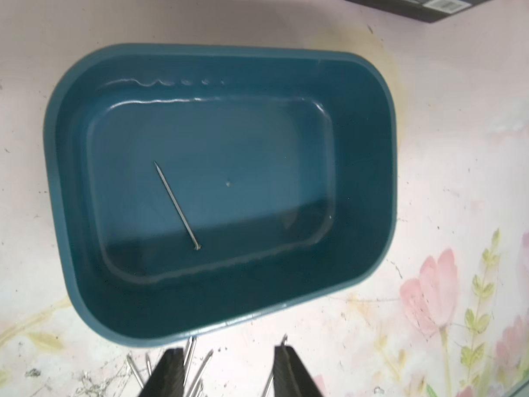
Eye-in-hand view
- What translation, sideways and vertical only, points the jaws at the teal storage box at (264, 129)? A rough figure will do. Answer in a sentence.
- Correction is 32 mm right and 21 mm up.
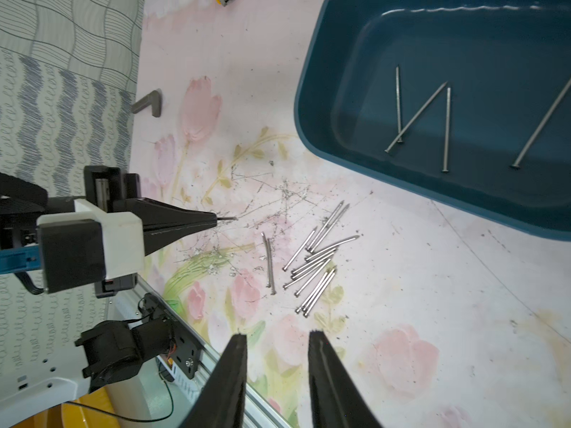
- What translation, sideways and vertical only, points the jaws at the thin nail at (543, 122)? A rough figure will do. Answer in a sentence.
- Correction is 202 mm right and 62 mm up.
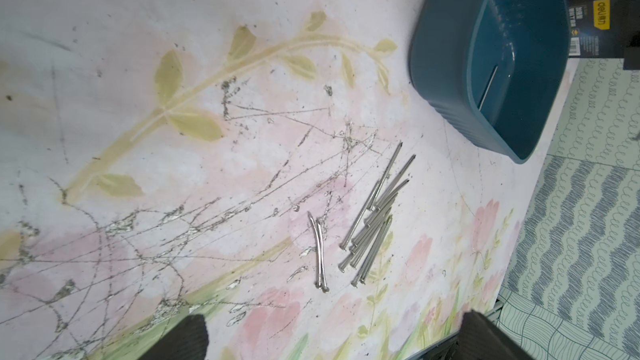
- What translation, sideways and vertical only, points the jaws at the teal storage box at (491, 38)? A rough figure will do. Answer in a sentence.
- Correction is 201 mm right and 80 mm up.
